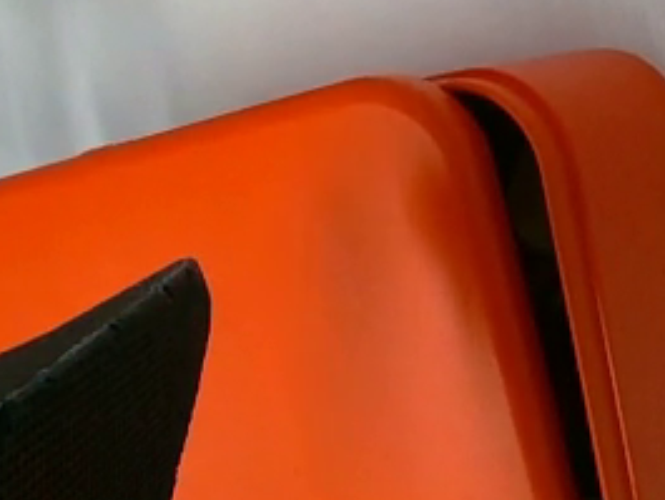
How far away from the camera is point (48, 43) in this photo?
39.6 cm

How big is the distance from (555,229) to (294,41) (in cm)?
14.6

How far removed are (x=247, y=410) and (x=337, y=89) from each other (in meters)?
0.07

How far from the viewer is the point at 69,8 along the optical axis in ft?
1.25

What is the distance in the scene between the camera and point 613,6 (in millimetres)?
224

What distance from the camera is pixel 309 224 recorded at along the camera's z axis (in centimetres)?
18.8

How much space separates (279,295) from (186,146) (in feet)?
0.12

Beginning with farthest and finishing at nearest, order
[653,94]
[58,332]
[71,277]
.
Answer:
[71,277], [653,94], [58,332]

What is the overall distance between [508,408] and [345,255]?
1.61 inches

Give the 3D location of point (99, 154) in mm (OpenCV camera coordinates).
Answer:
(-49, -21, 222)

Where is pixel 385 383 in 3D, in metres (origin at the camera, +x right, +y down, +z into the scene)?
(0.010, 0.025, 0.187)

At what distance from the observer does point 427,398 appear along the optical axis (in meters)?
0.18

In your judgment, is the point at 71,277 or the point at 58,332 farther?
the point at 71,277

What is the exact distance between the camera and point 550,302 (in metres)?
0.18

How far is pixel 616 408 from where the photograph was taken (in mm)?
183

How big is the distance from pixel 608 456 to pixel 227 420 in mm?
80

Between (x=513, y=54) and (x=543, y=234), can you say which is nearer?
(x=543, y=234)

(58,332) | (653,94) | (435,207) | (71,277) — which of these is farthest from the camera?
(71,277)

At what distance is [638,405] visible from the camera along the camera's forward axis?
188mm

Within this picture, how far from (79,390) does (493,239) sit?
0.09 meters

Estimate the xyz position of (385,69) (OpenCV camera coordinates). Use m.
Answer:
(0.015, -0.051, 0.279)

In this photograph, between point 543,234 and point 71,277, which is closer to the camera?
point 543,234

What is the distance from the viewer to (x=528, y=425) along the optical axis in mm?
176
